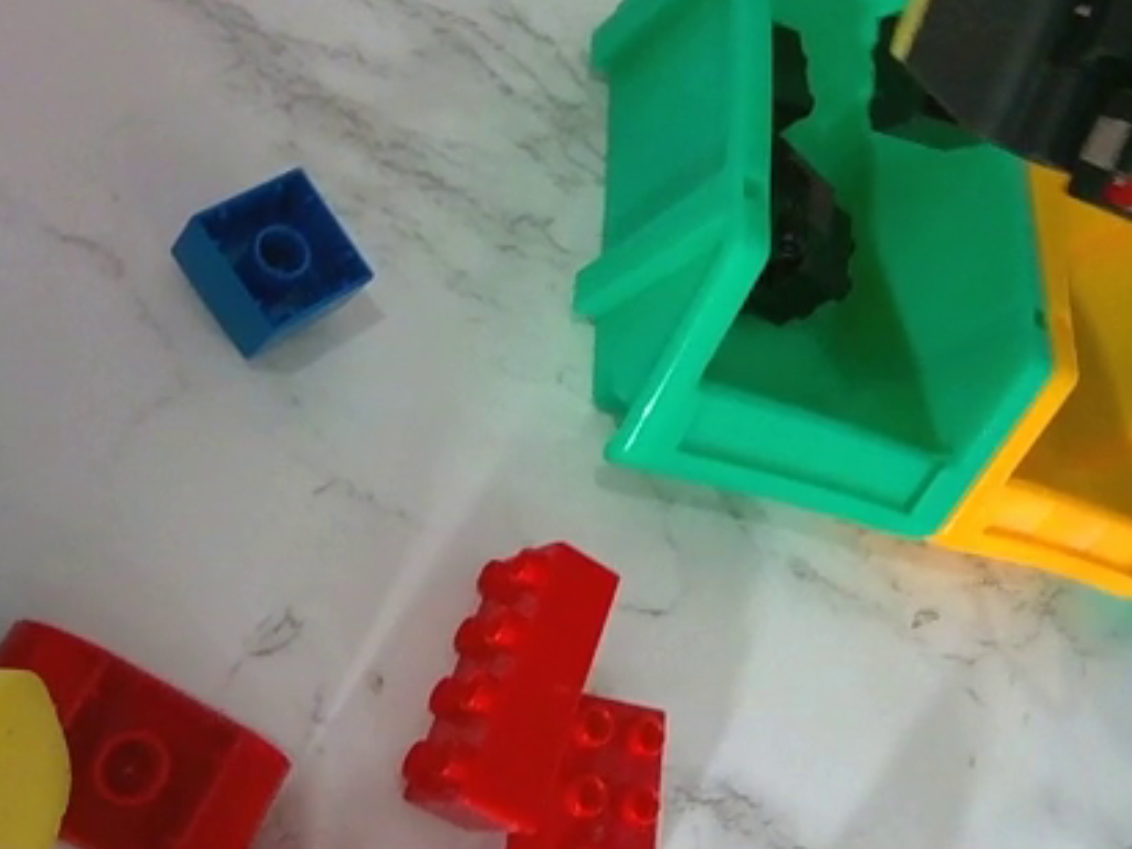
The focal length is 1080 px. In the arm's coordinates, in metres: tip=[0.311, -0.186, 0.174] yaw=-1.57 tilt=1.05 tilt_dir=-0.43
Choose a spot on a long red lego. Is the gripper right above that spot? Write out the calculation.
Long red lego: at (480, 767)
Going straight down, the gripper lands at: (164, 781)
Gap right in the picture ≈ 0.063 m
Gap up in the picture ≈ 0.006 m
Picture right, in the arm's axes = (cos(yaw), sin(yaw)) = (cos(-1.57), sin(-1.57)) = (0.001, -1.000)
Picture up, in the arm's axes = (-sin(yaw), cos(yaw)) = (1.000, 0.001)
Move = gap right · picture right + gap up · picture up = 0.063 · (0.001, -1.000) + 0.006 · (1.000, 0.001) = (0.006, -0.063) m
New position = tip + move = (0.311, -0.186) + (0.006, -0.063) = (0.317, -0.249) m
Length of the move = √(0.006² + (-0.063)²) = 0.063 m
Lined up (within 0.02 m)? 0.063 ≥ 0.02, so no
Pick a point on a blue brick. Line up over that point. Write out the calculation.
Blue brick: at (268, 257)
Going straight down, the gripper lands at: (164, 781)
Gap right in the picture ≈ 0.006 m
Gap up in the picture ≈ 0.117 m
Picture right, in the arm's axes = (cos(yaw), sin(yaw)) = (cos(-1.57), sin(-1.57)) = (0.001, -1.000)
Picture up, in the arm's axes = (-sin(yaw), cos(yaw)) = (1.000, 0.001)
Move = gap right · picture right + gap up · picture up = 0.006 · (0.001, -1.000) + 0.117 · (1.000, 0.001) = (0.117, -0.006) m
New position = tip + move = (0.311, -0.186) + (0.117, -0.006) = (0.428, -0.192) m
Length of the move = √(0.117² + (-0.006)²) = 0.117 m
Lined up before the move (within 0.02 m)? 0.117 ≥ 0.02, so no
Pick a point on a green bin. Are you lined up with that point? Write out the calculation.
Green bin: at (879, 445)
Going straight down, the gripper lands at: (164, 781)
Gap right in the picture ≈ 0.177 m
Gap up in the picture ≈ 0.099 m
Picture right, in the arm's axes = (cos(yaw), sin(yaw)) = (cos(-1.57), sin(-1.57)) = (0.001, -1.000)
Picture up, in the arm's axes = (-sin(yaw), cos(yaw)) = (1.000, 0.001)
Move = gap right · picture right + gap up · picture up = 0.177 · (0.001, -1.000) + 0.099 · (1.000, 0.001) = (0.099, -0.177) m
New position = tip + move = (0.311, -0.186) + (0.099, -0.177) = (0.410, -0.363) m
Length of the move = √(0.099² + (-0.177)²) = 0.203 m
Lined up (within 0.02 m)? 0.203 ≥ 0.02, so no
